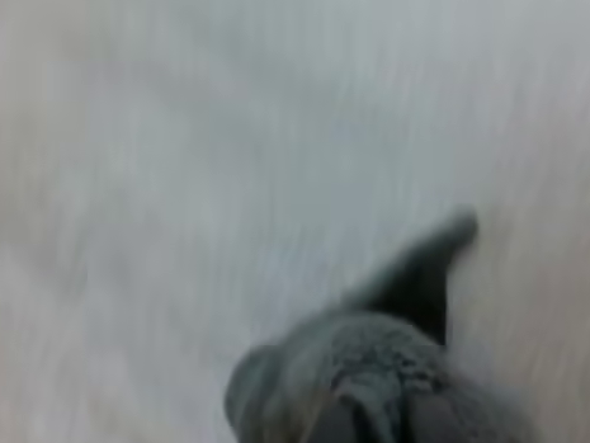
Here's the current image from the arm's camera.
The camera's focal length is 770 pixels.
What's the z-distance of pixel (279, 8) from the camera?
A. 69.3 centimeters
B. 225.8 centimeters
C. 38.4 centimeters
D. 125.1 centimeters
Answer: C. 38.4 centimeters
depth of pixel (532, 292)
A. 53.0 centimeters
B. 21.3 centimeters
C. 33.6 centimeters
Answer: C. 33.6 centimeters
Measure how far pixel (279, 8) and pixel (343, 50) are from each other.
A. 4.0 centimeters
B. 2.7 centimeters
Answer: A. 4.0 centimeters
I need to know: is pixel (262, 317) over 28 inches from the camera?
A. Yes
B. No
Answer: B. No
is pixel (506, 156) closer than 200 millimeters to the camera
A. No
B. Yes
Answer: A. No
